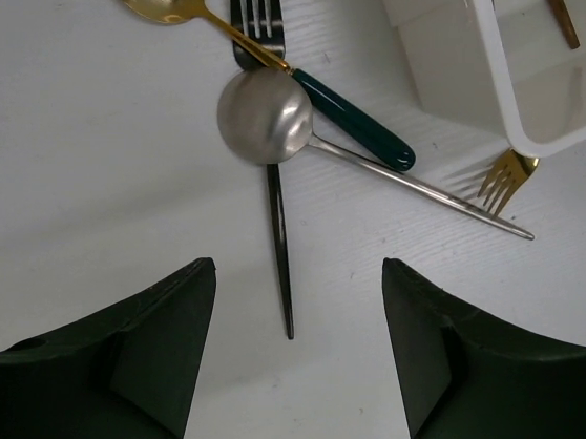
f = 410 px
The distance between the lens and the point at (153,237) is 0.24 m.
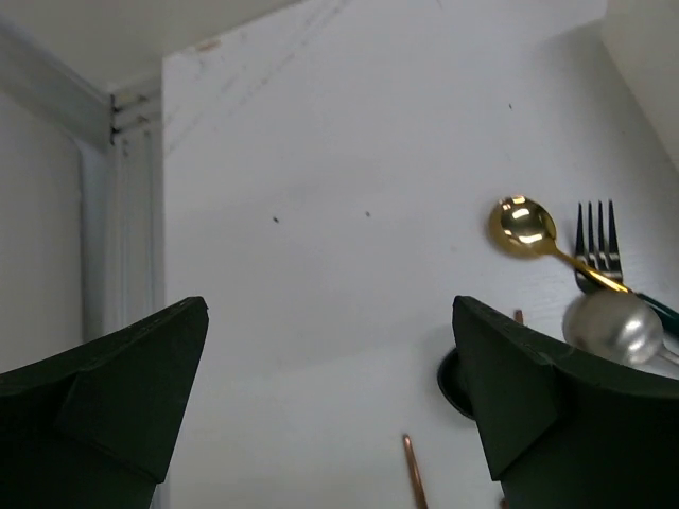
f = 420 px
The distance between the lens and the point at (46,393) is 0.07 m.
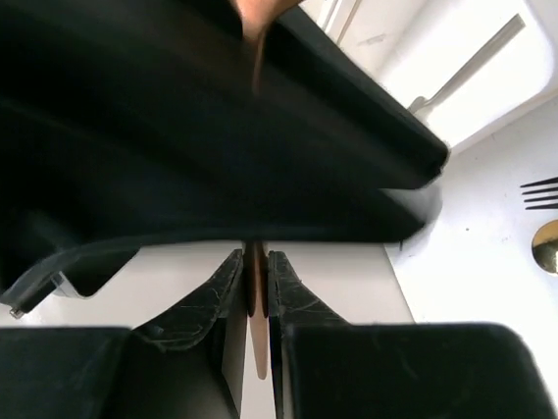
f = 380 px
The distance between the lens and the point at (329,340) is 0.03 m.
